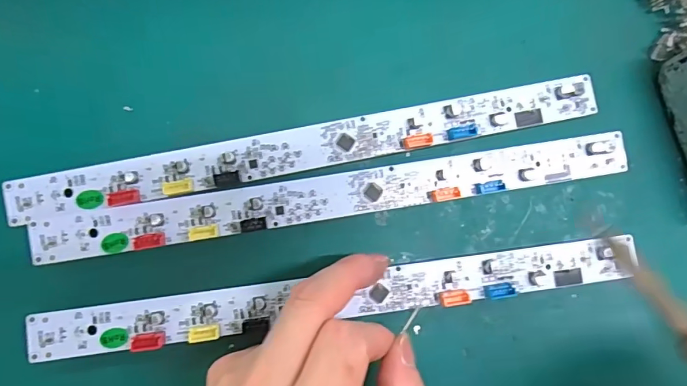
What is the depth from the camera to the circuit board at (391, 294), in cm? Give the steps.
Opposite edges: (27, 338), (615, 262)
Physical span across the line of sight ≈ 28.0 cm
Span in pixels = √((615 − 27)² + (338 − 262)²) = 593 px
Focal length ≈ 440 px
Depth = focal length × physical span ÷ span in pixels = 440 × 28.0 ÷ 593 = 20.8 cm
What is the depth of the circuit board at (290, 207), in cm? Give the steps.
Opposite edges: (30, 245), (625, 150)
Physical span across the line of sight ≈ 29.2 cm
Span in pixels = √((625 − 30)² + (245 − 150)²) = 603 px
Depth = focal length × physical span ÷ span in pixels = 440 × 29.2 ÷ 603 = 21.3 cm
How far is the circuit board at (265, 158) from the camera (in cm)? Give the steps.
Opposite edges: (3, 206), (593, 96)
Physical span across the line of sight ≈ 29.2 cm
Span in pixels = √((593 − 3)² + (206 − 96)²) = 600 px
Depth = focal length × physical span ÷ span in pixels = 440 × 29.2 ÷ 600 = 21.4 cm
